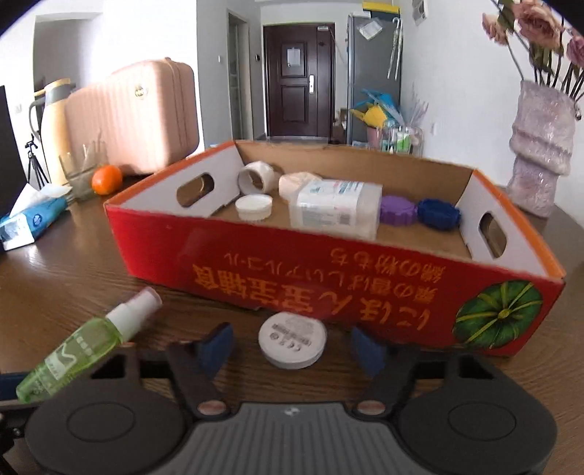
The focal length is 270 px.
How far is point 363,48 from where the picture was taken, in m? About 2.01 m
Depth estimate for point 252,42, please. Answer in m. About 3.05 m
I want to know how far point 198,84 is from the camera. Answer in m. About 2.10 m
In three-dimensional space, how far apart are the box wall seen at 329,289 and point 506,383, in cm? About 10 cm
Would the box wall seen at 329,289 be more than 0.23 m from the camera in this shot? No
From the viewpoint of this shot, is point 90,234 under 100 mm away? No
